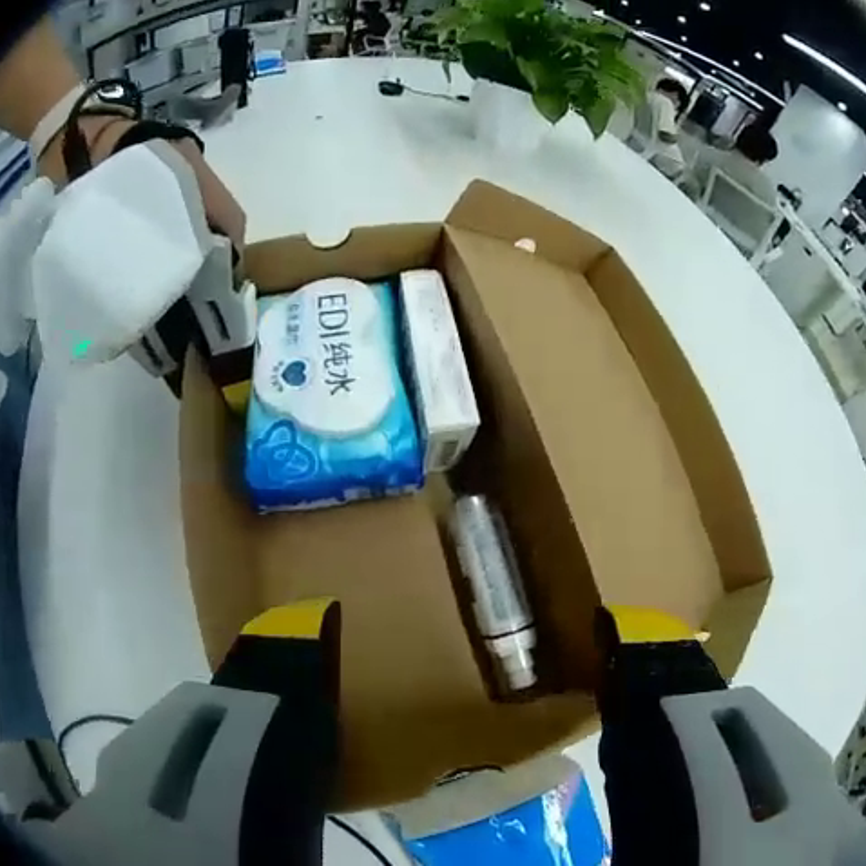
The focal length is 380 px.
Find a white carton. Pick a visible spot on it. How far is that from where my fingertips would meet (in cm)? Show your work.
Where the fingertips would meet: pixel (483, 591), depth ≈ 12.8 cm
White carton: pixel (446, 399), depth ≈ 19.6 cm
Forward = object depth - fingertip depth = 19.6 - 12.8 = 6.8 cm
Right of the fingertips ≈ -1.4 cm
Down from the fingertips ≈ -7.4 cm
Straight-line distance = √(forward² + right² + down²) = √(6.8² + (-1.4)² + (-7.4)²) = 10.1 cm
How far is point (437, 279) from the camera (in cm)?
23.4
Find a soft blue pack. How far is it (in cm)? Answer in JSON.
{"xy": [332, 439], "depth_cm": 18.6}
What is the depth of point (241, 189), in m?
0.355
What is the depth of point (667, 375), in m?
0.254
